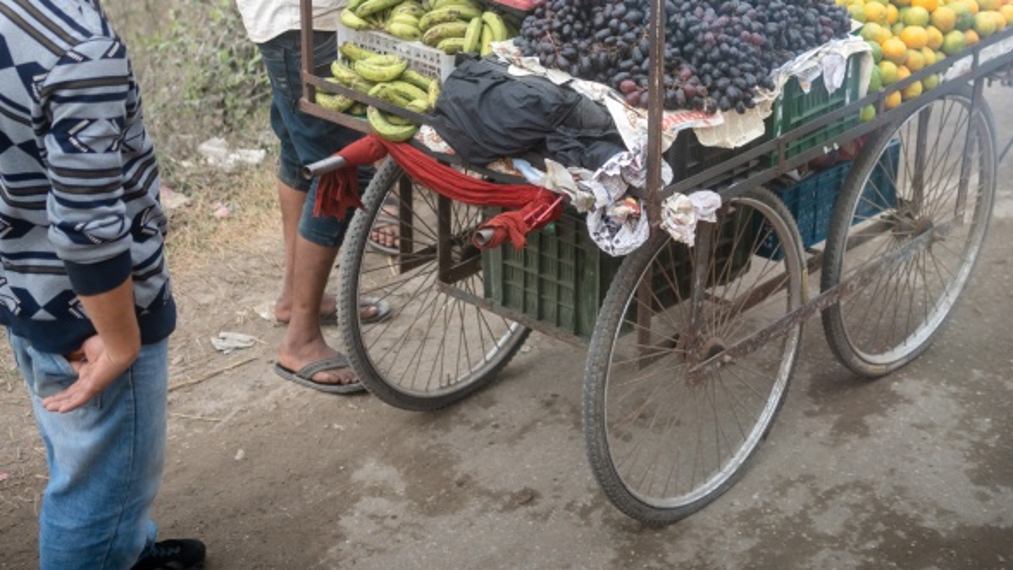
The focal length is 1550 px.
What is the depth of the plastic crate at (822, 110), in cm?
410.9
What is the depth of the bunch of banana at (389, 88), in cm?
402.0
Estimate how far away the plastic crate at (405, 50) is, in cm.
402.7
